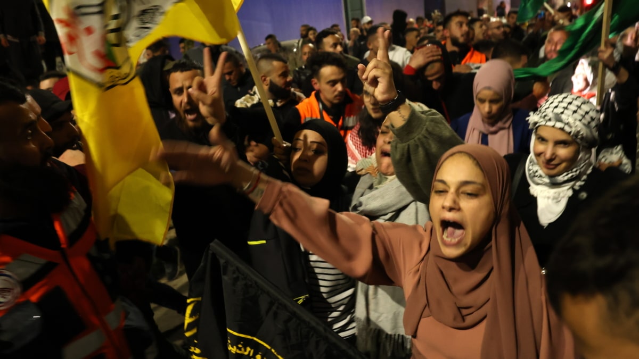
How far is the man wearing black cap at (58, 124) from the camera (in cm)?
230.7
